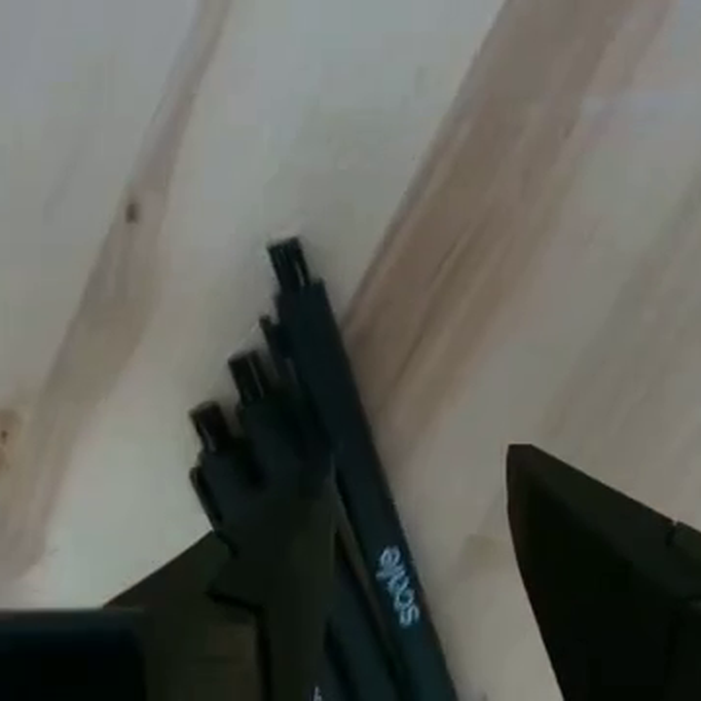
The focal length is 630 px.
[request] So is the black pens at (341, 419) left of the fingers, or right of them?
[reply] left
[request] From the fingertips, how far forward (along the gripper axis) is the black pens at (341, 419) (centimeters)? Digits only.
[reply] 1.7
